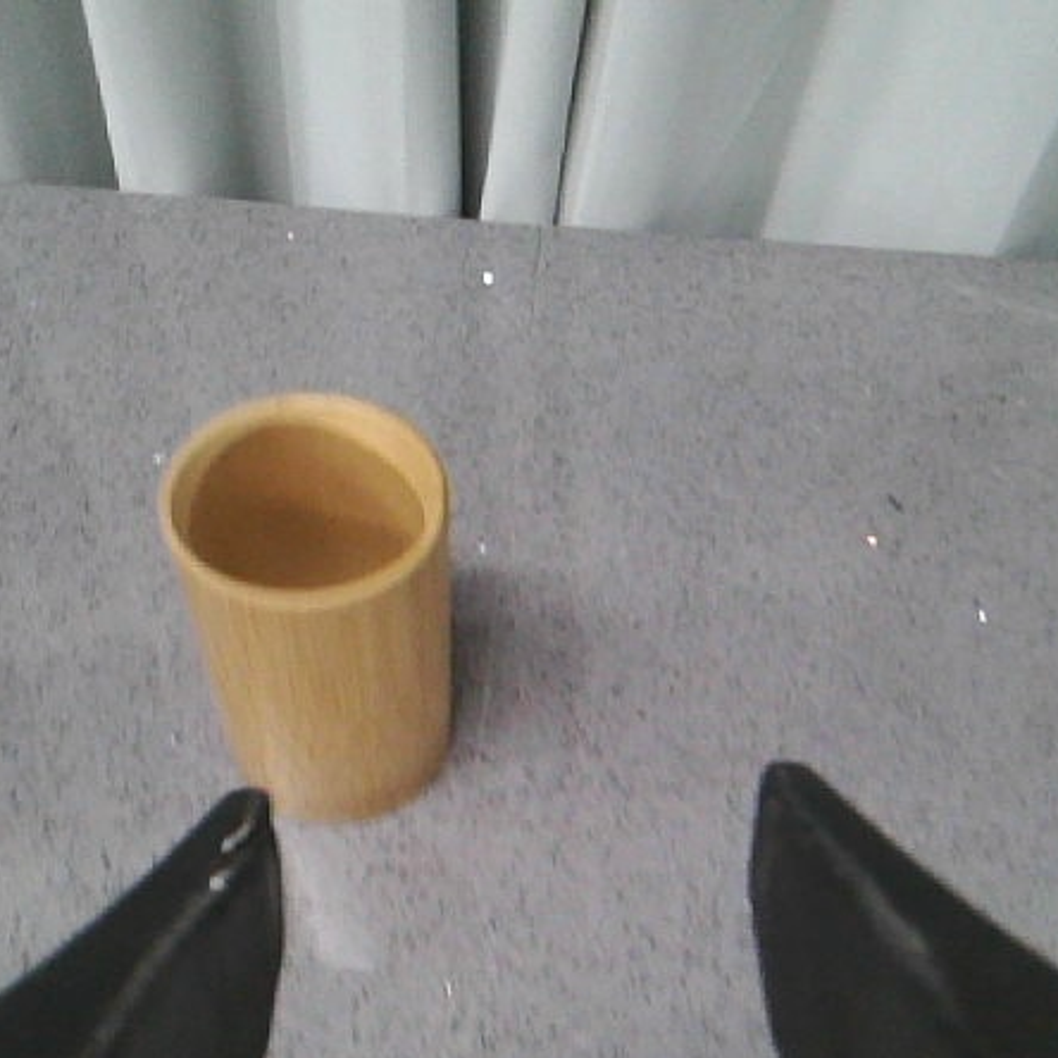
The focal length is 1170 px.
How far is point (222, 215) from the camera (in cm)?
62.9
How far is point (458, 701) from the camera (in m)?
0.44
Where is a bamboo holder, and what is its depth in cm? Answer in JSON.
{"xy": [306, 501], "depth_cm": 37.3}
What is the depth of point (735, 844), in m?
0.40
